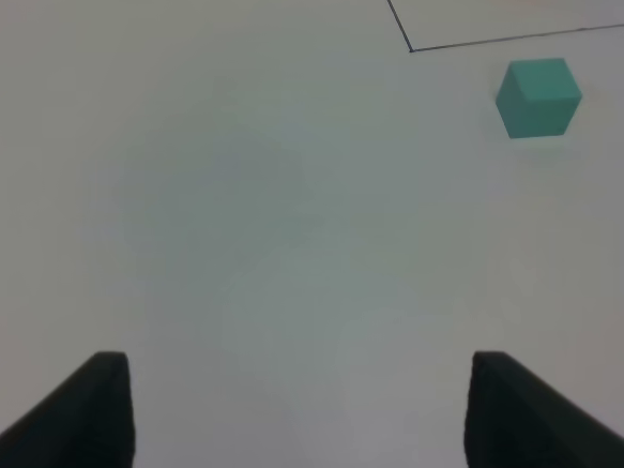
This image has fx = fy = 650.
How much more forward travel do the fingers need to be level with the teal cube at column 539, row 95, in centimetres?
35.3 cm

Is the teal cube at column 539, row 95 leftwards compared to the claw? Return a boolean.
False

